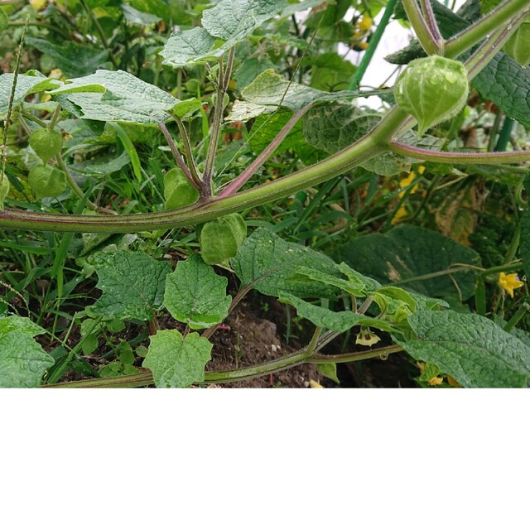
1. Pick the farther one: the green lantern-shaped husk located at (432, 90) or the purple-tinged stem located at (217, 123).
purple-tinged stem
2. In the real world, how wide is the green lantern-shaped husk located at (432, 90) in millimeters? Leave out the unit.
31
3. Not the length, the width: how wide is the purple-tinged stem located at (217, 123) in millimeters? Leave out the unit.
4
